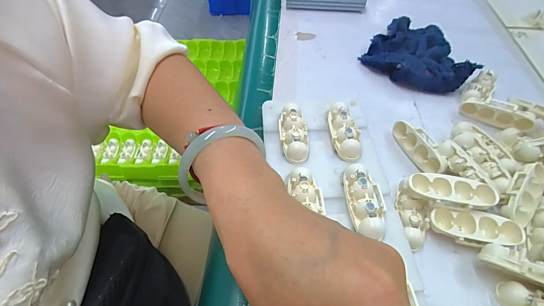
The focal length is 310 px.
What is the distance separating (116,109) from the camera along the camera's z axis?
26.1 centimetres

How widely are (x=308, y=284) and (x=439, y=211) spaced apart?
171 millimetres

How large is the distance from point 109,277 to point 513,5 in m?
0.68

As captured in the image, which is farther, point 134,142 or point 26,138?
point 134,142

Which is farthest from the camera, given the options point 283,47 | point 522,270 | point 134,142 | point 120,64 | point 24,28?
point 134,142

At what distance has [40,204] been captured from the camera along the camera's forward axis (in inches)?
8.83

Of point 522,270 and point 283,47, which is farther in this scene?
point 283,47

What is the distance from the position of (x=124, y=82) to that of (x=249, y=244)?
18.8 centimetres

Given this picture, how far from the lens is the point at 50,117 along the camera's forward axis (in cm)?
21.2

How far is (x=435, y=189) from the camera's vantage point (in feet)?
0.79

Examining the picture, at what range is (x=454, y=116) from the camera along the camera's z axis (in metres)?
0.33

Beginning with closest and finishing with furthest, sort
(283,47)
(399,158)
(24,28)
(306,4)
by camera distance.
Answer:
(24,28)
(399,158)
(283,47)
(306,4)

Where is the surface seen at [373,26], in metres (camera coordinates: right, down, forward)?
(0.142, -0.176, 0.430)

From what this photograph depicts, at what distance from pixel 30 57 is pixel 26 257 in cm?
12.5

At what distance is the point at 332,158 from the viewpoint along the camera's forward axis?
0.27 m

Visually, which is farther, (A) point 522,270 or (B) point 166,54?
(B) point 166,54

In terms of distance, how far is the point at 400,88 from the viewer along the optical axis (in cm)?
35.6

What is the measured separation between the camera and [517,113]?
0.968ft

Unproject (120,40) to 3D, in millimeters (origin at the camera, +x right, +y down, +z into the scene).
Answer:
(-122, -91, 248)

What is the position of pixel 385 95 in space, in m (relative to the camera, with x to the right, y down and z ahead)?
(0.129, -0.065, 0.349)

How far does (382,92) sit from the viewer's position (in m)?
0.35

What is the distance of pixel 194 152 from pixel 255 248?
0.08 m

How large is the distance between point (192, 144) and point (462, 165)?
0.23 m
